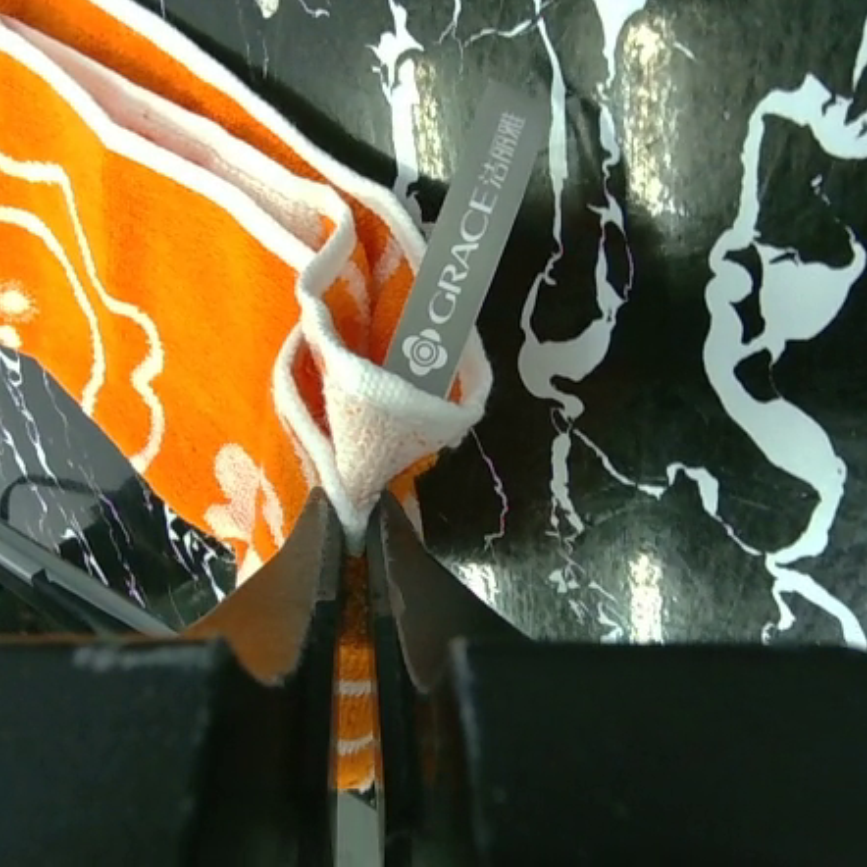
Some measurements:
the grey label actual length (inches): 2.2
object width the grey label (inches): 0.5
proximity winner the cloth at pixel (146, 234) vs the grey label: grey label
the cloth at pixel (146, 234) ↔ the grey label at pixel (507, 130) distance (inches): 4.2
